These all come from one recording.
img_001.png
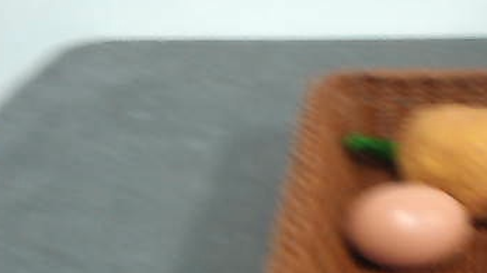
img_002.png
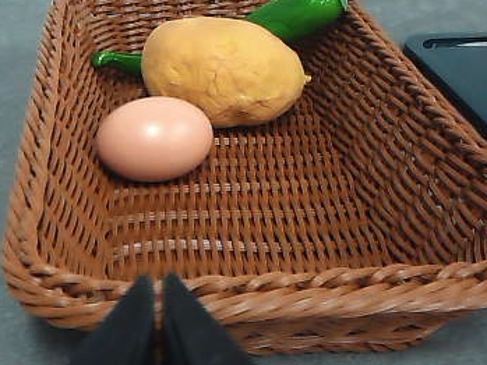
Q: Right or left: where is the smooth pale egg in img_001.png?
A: right
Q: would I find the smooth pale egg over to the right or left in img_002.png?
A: left
